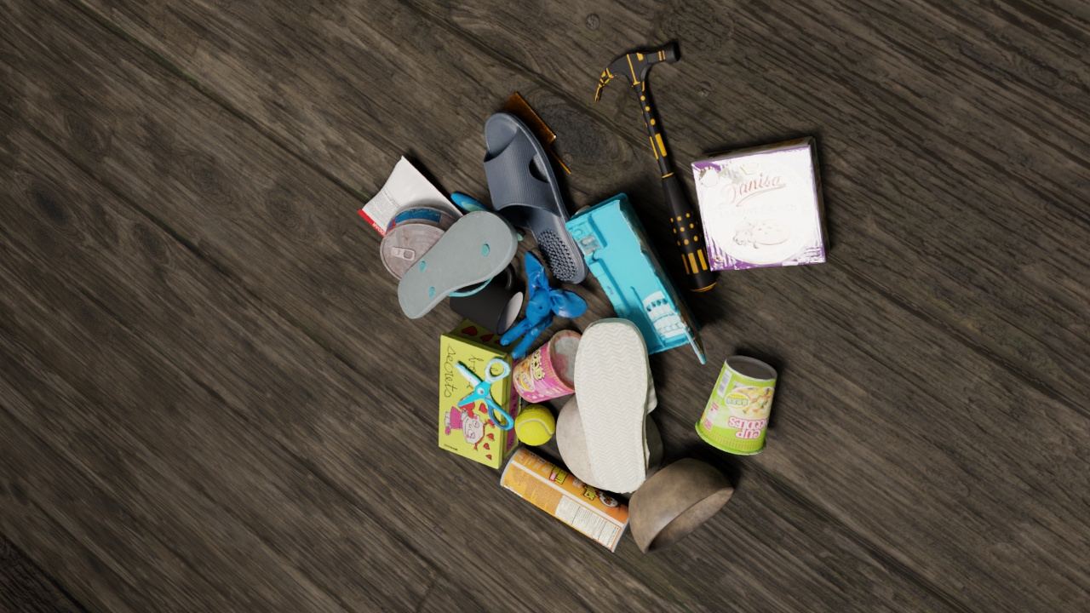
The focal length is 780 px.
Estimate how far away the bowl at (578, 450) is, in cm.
121.1
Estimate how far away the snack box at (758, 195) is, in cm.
96.1
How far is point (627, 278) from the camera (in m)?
0.996
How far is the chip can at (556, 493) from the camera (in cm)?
128.8
